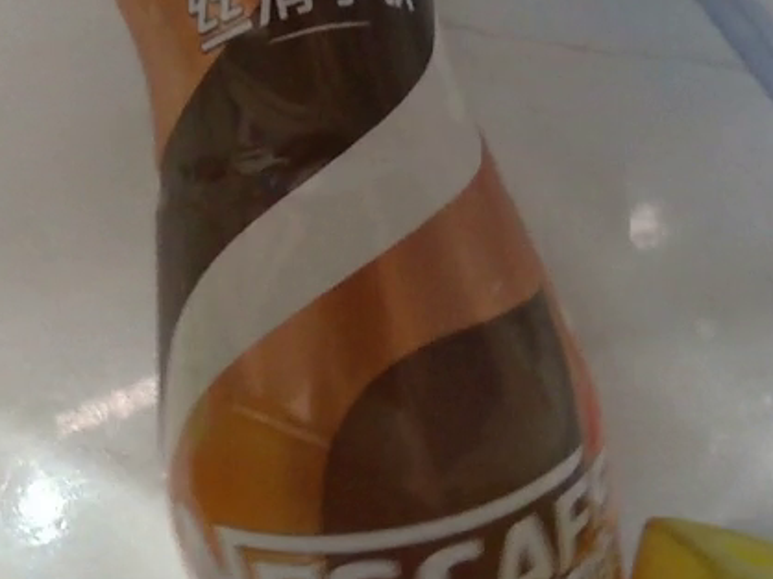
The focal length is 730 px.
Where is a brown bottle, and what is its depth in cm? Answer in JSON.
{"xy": [387, 478], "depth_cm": 6.6}
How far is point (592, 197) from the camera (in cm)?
11.0
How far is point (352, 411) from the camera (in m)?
0.07
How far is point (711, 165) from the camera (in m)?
0.11
